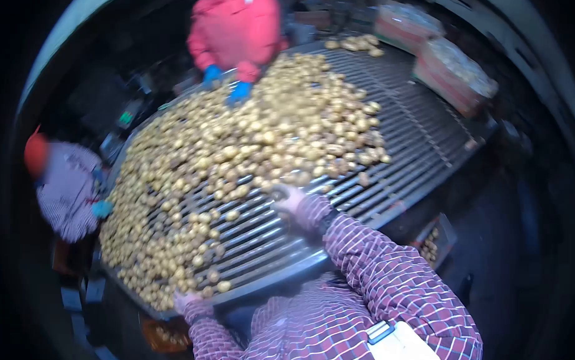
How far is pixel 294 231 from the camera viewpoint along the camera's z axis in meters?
0.578

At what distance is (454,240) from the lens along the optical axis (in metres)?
0.740

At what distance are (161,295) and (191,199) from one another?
396mm

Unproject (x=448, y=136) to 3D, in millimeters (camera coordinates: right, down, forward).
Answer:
(772, -224, 674)

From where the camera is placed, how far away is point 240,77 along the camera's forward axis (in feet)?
2.746

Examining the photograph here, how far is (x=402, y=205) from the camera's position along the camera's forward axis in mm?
518

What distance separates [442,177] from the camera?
58.0 cm

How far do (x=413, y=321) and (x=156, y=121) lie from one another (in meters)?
1.160

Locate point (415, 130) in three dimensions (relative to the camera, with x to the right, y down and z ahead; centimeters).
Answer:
(55.2, -22.3, 68.6)

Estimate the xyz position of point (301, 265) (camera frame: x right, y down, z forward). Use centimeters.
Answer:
(3.7, 23.7, 49.5)

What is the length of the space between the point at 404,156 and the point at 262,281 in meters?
0.661

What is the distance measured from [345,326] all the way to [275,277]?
361 mm

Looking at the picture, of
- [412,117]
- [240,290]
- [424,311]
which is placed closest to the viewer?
[424,311]

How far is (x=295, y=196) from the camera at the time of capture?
19.22 inches

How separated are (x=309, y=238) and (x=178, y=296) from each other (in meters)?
0.475

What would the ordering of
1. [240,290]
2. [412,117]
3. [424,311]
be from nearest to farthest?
[424,311], [240,290], [412,117]

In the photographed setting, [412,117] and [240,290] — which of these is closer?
[240,290]

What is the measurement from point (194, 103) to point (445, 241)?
1512 mm

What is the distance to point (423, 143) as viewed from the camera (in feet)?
2.146

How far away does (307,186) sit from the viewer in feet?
2.006

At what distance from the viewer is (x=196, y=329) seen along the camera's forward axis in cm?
33.4
